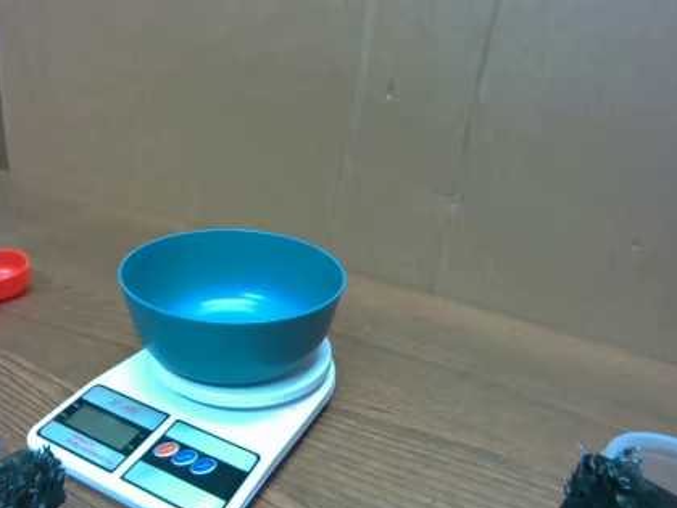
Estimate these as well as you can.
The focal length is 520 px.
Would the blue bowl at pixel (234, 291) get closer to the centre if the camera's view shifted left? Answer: yes
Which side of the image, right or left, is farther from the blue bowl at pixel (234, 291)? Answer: right
